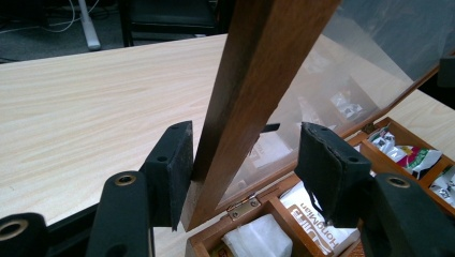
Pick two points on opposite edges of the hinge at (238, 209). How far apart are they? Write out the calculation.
Physical size ~ 2.3 cm
Opposite edges: (229, 215), (256, 199)
Apparent size = sqrt((256 - 229)**2 + (215 - 199)**2) = 31 px
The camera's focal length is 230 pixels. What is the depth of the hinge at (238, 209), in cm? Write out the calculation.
Depth = focal length * physical size / apparent size = 230 * 2.3 / 31 = 17.1 cm
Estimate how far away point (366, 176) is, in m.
0.07
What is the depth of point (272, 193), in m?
0.17
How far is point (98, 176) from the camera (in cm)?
21.3
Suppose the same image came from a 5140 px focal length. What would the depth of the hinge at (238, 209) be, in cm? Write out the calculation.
Depth = focal length * physical size / apparent size = 5140 * 2.3 / 31 = 381.4 cm
